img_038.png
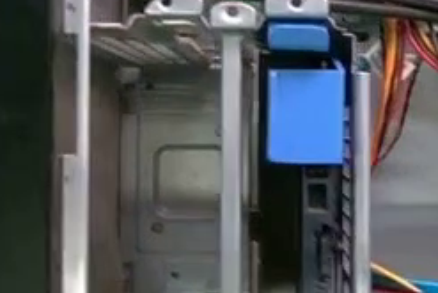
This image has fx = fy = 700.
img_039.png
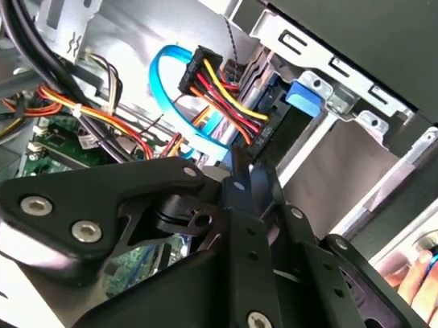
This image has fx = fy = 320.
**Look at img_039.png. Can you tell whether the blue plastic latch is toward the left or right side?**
right

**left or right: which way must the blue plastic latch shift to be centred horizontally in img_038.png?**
left

